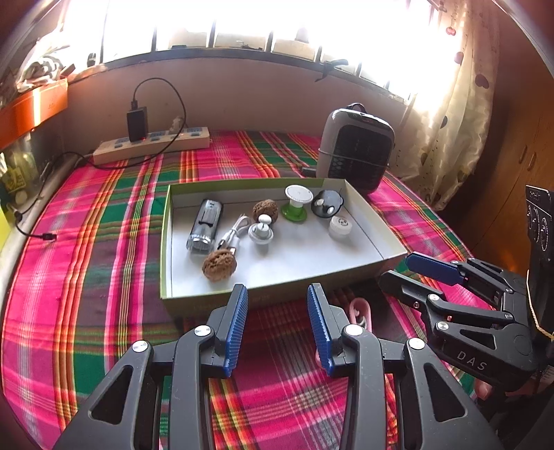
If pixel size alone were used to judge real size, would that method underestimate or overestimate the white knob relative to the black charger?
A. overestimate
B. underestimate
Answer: A
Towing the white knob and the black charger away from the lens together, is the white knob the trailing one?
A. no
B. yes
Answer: B
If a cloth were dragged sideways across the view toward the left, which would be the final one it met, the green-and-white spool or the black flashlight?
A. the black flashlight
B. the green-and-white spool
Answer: A
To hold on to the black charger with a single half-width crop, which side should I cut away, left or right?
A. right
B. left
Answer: A
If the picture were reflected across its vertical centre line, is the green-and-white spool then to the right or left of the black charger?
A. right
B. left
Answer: B
